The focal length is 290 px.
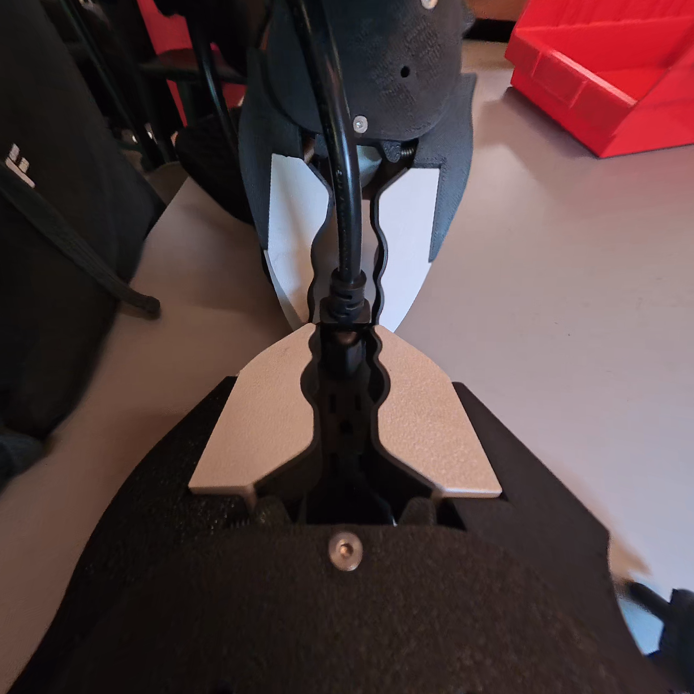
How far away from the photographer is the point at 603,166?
30.9 centimetres

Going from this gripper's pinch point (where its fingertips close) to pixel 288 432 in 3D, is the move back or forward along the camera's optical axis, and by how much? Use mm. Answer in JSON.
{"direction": "back", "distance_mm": 68}

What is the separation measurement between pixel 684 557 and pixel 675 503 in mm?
25

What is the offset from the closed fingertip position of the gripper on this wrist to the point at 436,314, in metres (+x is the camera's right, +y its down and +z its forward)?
(0.066, -0.015, 0.067)

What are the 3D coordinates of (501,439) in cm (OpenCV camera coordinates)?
(3.9, 2.4, 7.4)

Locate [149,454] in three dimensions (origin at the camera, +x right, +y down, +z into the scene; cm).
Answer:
(-4.7, 2.6, 7.0)

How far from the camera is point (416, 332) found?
20.3 cm

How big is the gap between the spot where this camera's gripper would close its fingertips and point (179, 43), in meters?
0.819

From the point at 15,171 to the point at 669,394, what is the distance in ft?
1.267

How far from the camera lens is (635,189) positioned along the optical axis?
0.291m

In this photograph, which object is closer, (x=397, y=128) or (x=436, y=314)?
(x=397, y=128)

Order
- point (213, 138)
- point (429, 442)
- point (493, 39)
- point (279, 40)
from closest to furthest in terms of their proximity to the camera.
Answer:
point (429, 442), point (279, 40), point (213, 138), point (493, 39)

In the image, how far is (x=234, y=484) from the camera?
64 millimetres

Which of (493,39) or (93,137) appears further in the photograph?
(493,39)

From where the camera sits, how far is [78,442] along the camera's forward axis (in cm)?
16.2

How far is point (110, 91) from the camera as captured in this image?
486 millimetres

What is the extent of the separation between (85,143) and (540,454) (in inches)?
13.22

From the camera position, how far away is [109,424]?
0.168 meters

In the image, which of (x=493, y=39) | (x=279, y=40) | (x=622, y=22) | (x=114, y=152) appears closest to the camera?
(x=279, y=40)

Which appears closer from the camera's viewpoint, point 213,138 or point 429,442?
point 429,442

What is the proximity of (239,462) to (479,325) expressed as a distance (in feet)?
0.618

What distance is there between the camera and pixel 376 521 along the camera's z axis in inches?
5.04

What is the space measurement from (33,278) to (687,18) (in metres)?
0.773

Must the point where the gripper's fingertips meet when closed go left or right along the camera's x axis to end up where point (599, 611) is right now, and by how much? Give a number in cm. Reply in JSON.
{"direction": "right", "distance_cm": 4.0}

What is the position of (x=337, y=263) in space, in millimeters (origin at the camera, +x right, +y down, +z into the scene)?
(-8, -67, 233)

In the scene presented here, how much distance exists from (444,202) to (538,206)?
0.208m

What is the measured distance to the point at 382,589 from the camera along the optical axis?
0.045 metres
